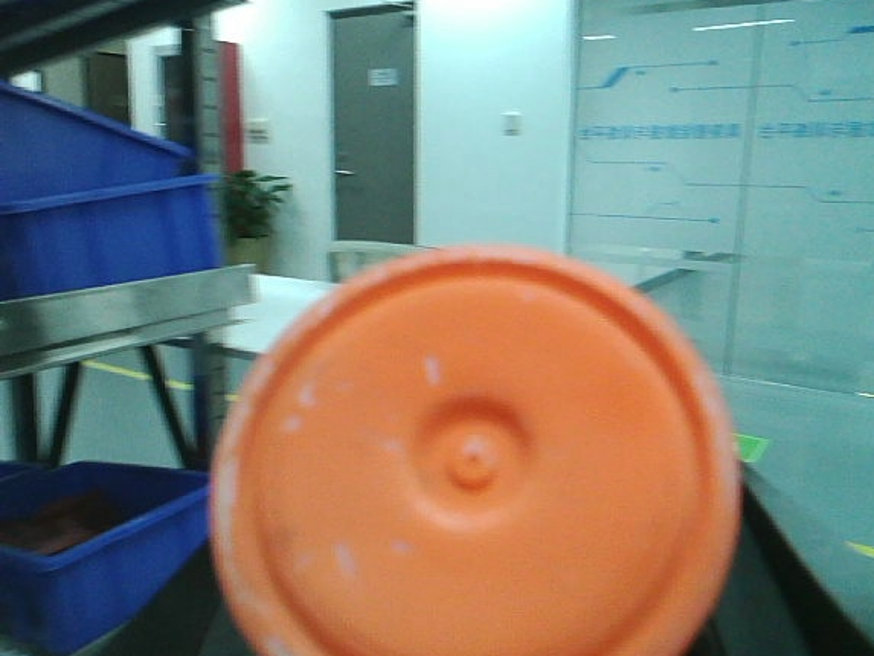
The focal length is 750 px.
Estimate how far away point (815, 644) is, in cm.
7.9
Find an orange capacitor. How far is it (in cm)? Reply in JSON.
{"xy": [476, 469], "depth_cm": 7.6}
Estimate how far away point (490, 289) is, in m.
0.080
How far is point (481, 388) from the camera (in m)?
0.078
